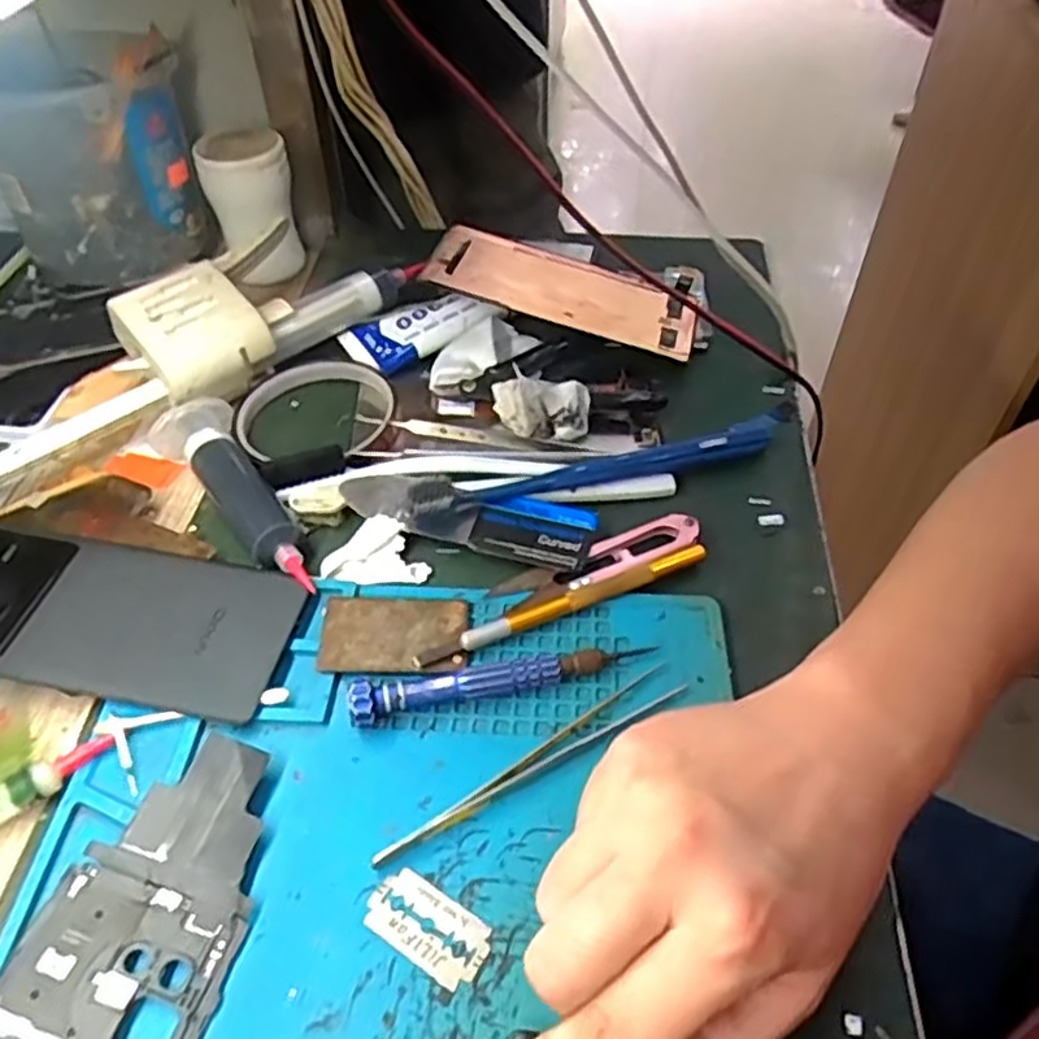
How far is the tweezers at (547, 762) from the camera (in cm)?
30.4
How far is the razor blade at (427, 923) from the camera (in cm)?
26.7
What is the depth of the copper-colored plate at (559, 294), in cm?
48.7
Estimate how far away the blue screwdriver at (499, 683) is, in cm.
32.3
